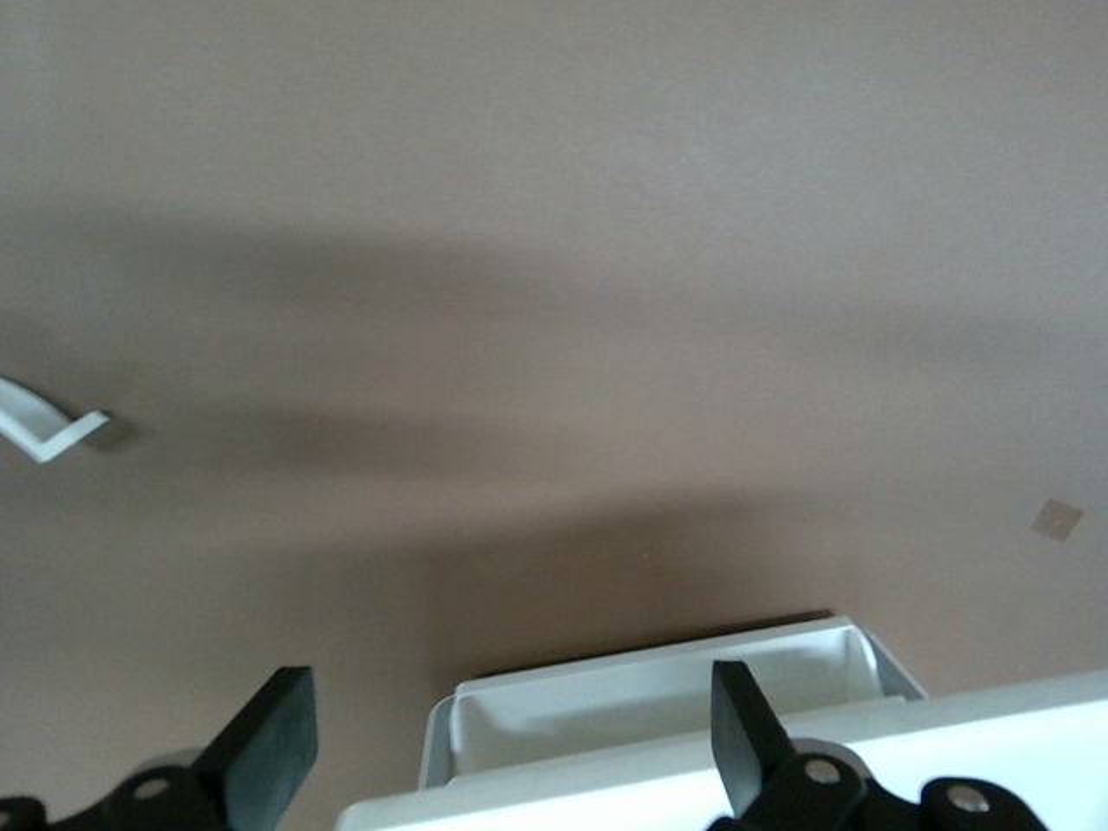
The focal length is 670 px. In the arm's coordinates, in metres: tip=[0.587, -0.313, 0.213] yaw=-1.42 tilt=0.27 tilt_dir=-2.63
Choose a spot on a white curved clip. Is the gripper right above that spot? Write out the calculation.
White curved clip: at (32, 423)
Where the gripper would land: (500, 404)
Error right in the picture ~ -0.234 m
Error up in the picture ~ 0.006 m (measured parallel to the ground, though from here the point appears below the landing spot)
Picture right, in the arm's axes = (cos(yaw), sin(yaw)) = (cos(-1.42), sin(-1.42)) = (0.150, -0.989)
Picture up, in the arm's axes = (-sin(yaw), cos(yaw)) = (0.989, 0.150)
Move = error right * picture right + error up * picture up = -0.234 * (0.150, -0.989) + 0.006 * (0.989, 0.150) = (-0.029, 0.232) m
Goal = tip + move = (0.587, -0.313) + (-0.029, 0.232) = (0.558, -0.081) m
Length of the move = sqrt((-0.029)**2 + 0.232**2) = 0.234 m
Lined up (within 0.02 m)? 0.234 >= 0.02, so no
